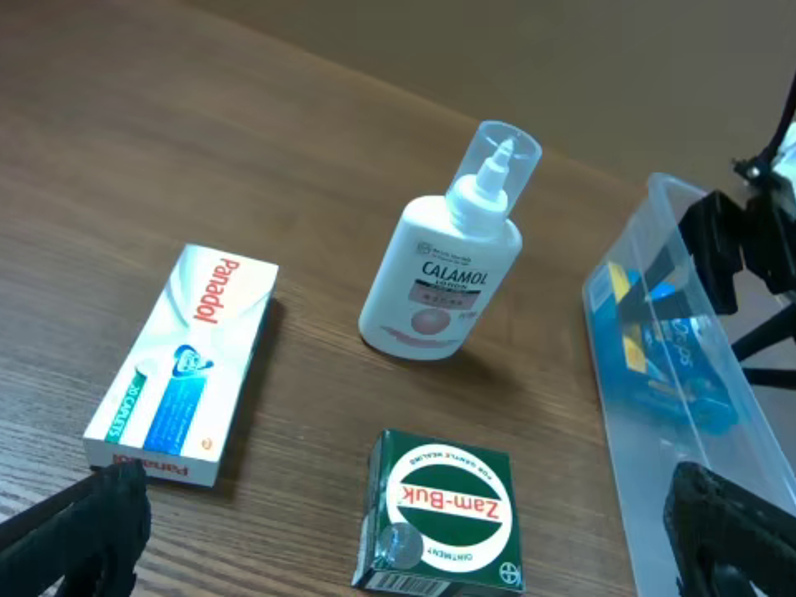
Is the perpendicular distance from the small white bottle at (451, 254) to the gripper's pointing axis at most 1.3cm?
no

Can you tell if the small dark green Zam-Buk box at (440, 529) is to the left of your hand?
no

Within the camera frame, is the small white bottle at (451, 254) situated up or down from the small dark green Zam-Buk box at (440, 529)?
up

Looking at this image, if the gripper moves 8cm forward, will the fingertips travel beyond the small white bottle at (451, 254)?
no

